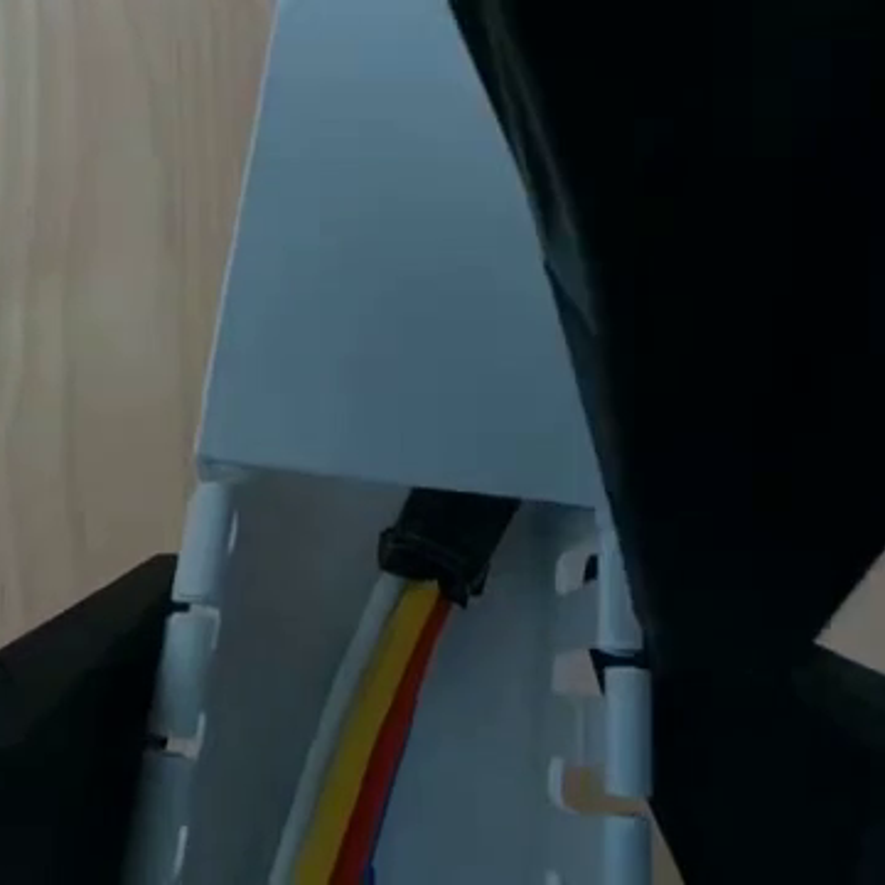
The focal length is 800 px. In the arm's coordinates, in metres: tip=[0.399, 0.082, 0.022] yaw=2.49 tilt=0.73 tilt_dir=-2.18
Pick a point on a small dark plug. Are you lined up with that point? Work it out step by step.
Small dark plug: pixel (441, 542)
Where the gripper would land, going straight down: (398, 593)
Offset right in the image ≈ 0.006 m
Offset up in the image ≈ 0.007 m
Image right, in the arm's axes = (cos(yaw), sin(yaw)) = (cos(2.49), sin(2.49)) = (-0.795, 0.606)
Image up, in the arm's axes = (-sin(yaw), cos(yaw)) = (-0.606, -0.795)
Move = offset right × image right + offset up × image up = 0.006 × (-0.795, 0.606) + 0.007 × (-0.606, -0.795) = (-0.009, -0.002) m
Target = tip + move = (0.399, 0.082) + (-0.009, -0.002) = (0.390, 0.080) m
Length of the move = √((-0.009)² + (-0.002)²) = 0.009 m
Lined up (within 0.02 m)? 0.009 < 0.02, so yes
